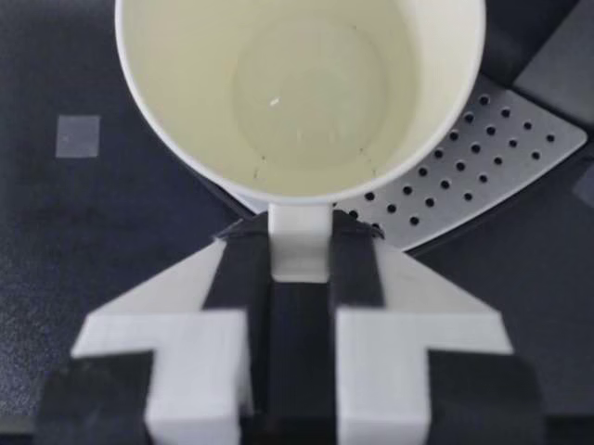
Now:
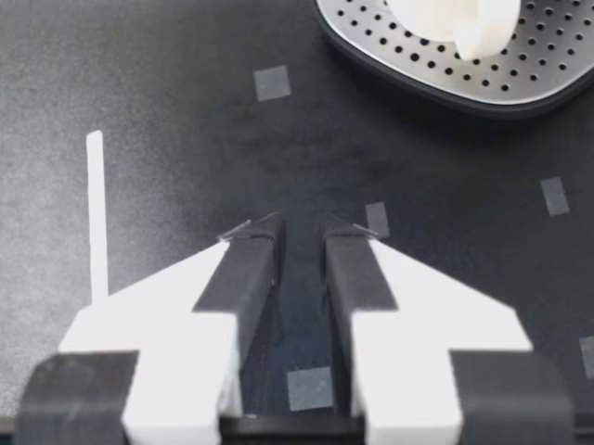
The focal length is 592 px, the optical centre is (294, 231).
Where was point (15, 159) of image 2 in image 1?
out of view
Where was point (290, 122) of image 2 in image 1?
[88, 195]
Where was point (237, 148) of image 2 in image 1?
[16, 215]
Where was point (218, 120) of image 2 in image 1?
[0, 173]
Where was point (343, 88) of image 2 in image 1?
[164, 164]
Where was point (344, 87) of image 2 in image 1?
[166, 163]
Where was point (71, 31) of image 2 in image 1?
out of view
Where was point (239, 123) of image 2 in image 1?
[26, 182]
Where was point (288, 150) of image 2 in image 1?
[79, 232]
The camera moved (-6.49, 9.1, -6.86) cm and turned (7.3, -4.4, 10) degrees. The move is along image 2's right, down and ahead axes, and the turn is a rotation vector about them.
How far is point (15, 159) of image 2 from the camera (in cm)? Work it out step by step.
Match in image 1: out of view, so can't triangulate
Depth by eye ≈ 34.8 cm
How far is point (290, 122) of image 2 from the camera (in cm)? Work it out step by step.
Match in image 1: (88, 195)
Lens distortion: small
Corrected for the turn = (88, 195) rotated by (-7.3, 4.4, -10) degrees = (140, 302)
Disparity in y = 302 − 122 = 180 px
Pixels from centre = 302 − 231 = 71 px
Depth = (focal length × move down − pixels from centre × move ahead) ÷ disparity = (592 × 9.1 − 71 × (-6.86)) ÷ 180 = (5387.2 − (-487.06)) ÷ 180 = 5874.26 ÷ 180 = 32.6 cm
